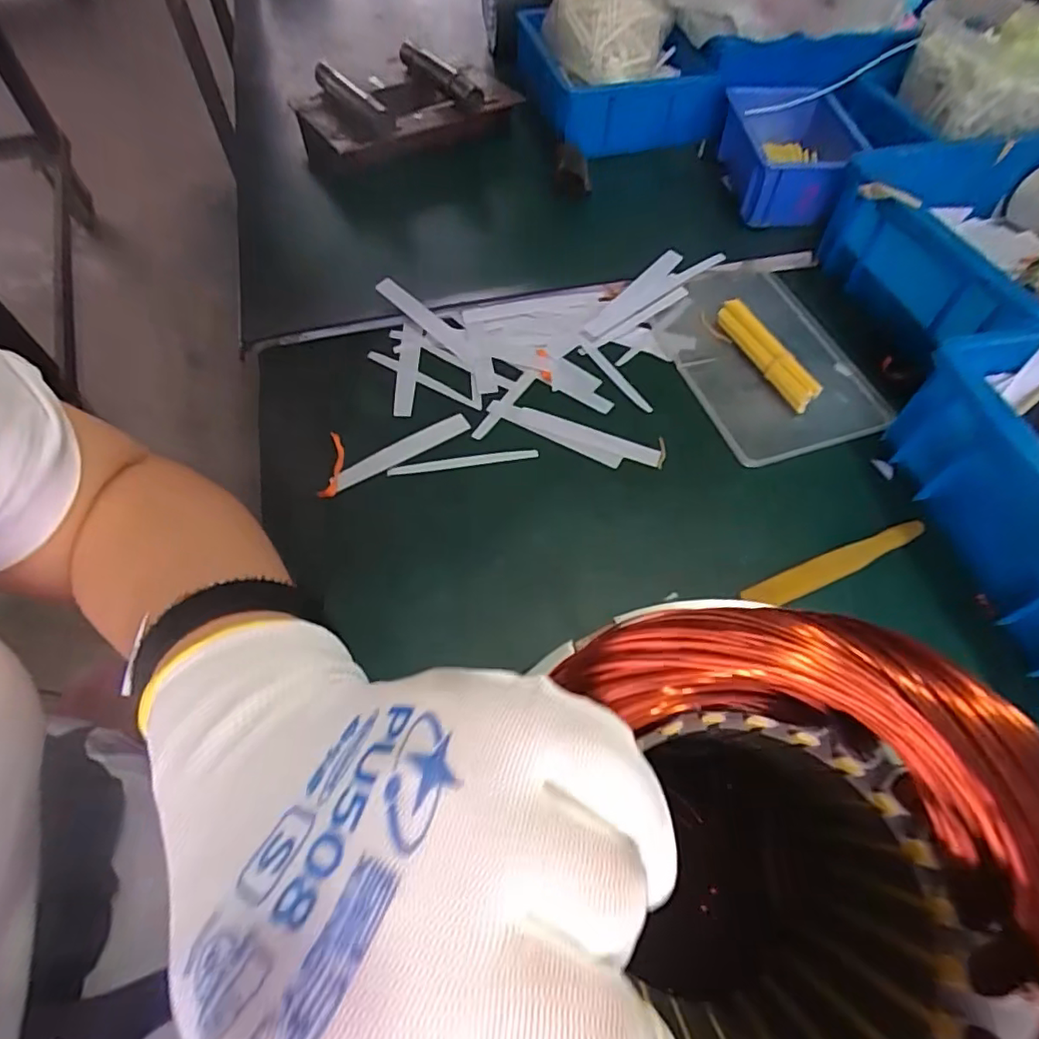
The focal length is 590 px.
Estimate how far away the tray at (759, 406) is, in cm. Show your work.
Edges: (691, 283), (833, 446)
Actual span ≈ 15.7 cm
Apparent span = √((833 − 691)² + (446 − 283)²) = 216 px
Distance from the camera = focal length × actual span / apparent span = 590 × 15.7 / 216 = 42.9 cm
